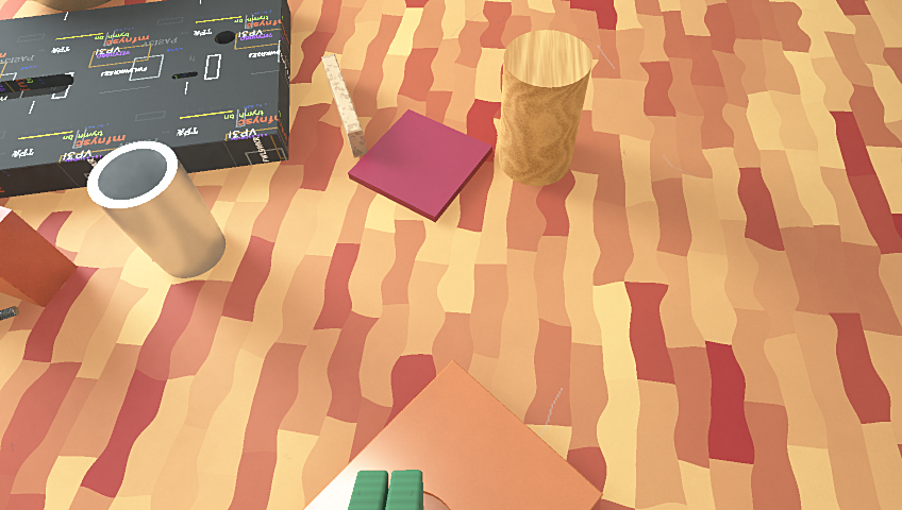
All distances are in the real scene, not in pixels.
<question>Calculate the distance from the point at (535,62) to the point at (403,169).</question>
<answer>approx. 0.096 m</answer>
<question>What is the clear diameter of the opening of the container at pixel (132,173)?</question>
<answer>approx. 0.030 m</answer>
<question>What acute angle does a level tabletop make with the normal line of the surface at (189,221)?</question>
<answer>approx. 1°</answer>
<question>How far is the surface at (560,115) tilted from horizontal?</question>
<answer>approx. 90°</answer>
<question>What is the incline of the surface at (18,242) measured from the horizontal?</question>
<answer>approx. 90°</answer>
